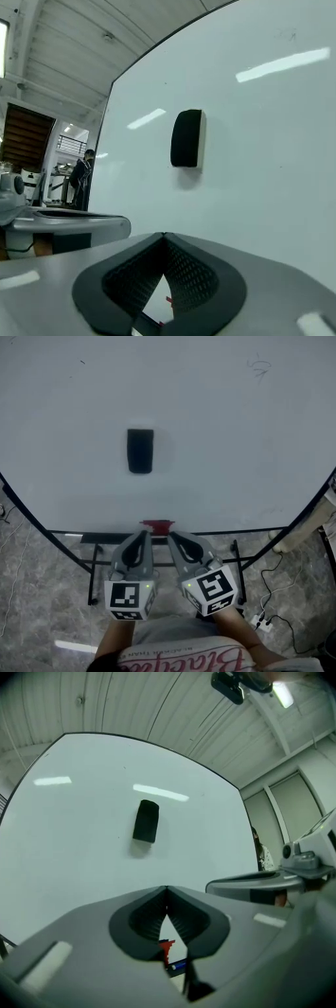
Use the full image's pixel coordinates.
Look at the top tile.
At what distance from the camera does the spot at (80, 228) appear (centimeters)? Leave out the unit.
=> 8.8
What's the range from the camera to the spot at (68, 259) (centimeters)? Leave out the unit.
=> 6.0
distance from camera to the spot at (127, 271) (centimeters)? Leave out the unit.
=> 6.6
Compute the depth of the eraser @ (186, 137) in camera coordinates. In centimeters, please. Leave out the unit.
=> 23.8
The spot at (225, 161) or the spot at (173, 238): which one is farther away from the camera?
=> spot at (225, 161)
